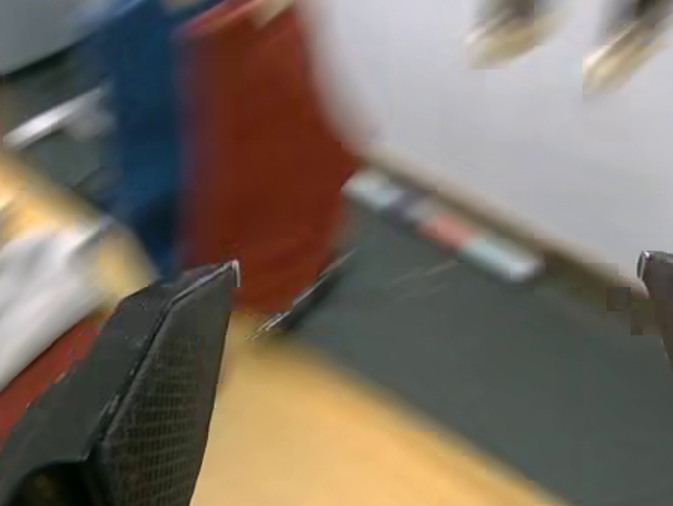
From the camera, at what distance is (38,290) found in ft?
1.10

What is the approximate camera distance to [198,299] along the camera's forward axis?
87 mm

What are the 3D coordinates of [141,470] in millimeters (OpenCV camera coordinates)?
(-21, 24, 69)

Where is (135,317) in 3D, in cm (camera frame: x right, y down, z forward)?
(-2.5, 0.8, 7.8)

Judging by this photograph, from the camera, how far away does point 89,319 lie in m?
0.33

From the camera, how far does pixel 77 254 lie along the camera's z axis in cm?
35.5

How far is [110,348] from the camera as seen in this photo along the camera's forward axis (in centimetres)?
7.3

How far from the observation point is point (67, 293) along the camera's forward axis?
1.088 feet

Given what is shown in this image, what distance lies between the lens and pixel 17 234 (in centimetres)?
37.7

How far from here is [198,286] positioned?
88 millimetres

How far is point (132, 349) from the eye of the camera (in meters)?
0.07

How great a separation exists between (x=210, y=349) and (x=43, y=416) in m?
0.03

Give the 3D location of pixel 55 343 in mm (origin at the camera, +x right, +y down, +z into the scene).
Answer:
(-145, 46, 321)
